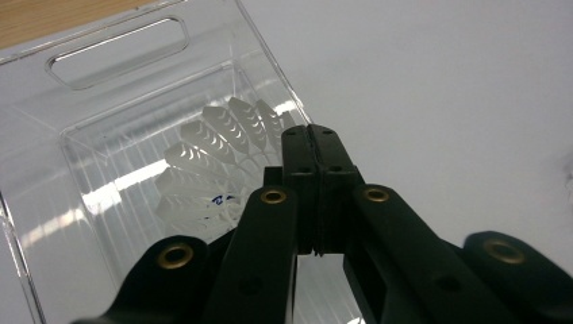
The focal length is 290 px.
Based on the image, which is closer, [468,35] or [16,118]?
[16,118]

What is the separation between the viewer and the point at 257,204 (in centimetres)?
7.5

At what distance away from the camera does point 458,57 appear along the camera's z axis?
279 millimetres

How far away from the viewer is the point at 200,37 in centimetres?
26.0

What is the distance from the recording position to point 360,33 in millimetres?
277

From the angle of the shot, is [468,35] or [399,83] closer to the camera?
[399,83]

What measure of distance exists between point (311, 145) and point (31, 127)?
235 mm

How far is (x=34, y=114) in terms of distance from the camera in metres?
0.23

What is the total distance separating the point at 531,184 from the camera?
0.809ft

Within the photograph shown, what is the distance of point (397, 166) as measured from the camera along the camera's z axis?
0.789ft

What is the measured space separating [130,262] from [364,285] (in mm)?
186

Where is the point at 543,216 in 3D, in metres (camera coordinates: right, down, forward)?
(0.211, 0.045, 0.239)

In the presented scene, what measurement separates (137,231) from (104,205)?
0.03m

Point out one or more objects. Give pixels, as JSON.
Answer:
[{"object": "clear tray", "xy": [118, 50]}]

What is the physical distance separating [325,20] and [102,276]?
279mm

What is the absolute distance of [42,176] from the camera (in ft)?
0.70

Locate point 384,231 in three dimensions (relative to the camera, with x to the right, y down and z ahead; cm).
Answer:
(2.2, 1.5, 6.5)
